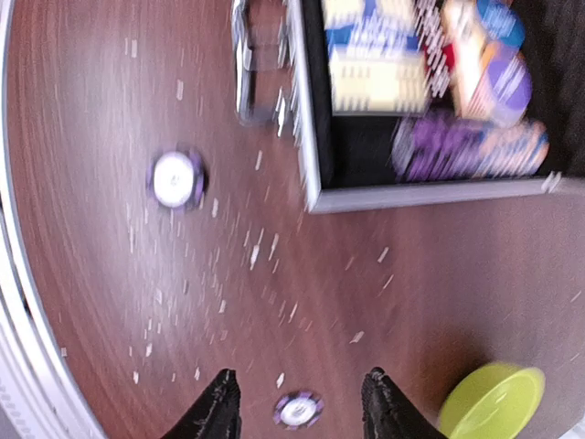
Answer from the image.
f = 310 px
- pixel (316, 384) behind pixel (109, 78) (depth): 5 cm.
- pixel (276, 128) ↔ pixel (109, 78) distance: 13 cm.
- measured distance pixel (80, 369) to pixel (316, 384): 20 cm.
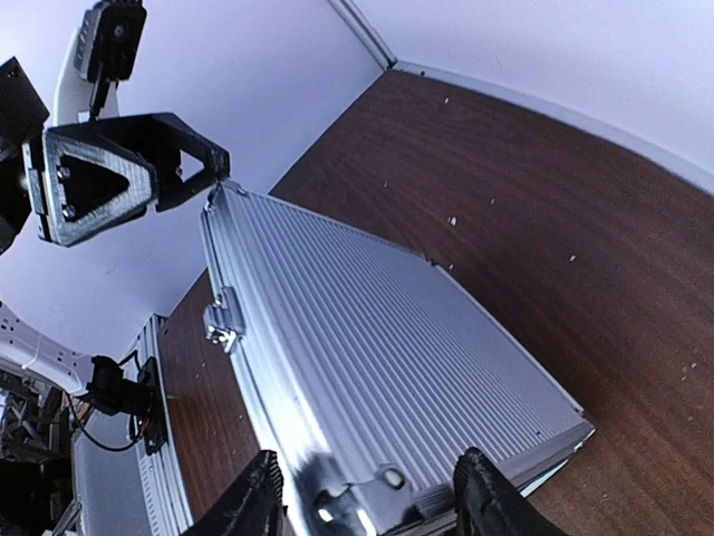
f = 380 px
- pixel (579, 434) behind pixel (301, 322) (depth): 5 cm.
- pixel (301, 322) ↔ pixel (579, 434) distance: 18 cm.
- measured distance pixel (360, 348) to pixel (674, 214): 31 cm.
